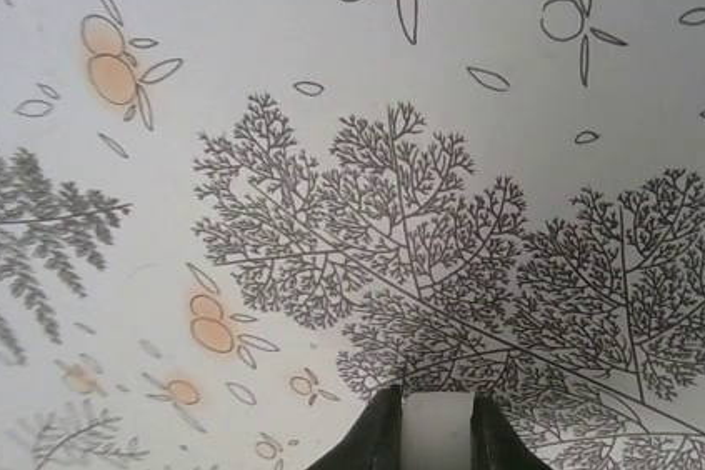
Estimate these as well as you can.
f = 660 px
Tell me how far into the scene the white cap @ 435,464 sits, measured from the camera. [centimeters] Number only.
Answer: 13.3
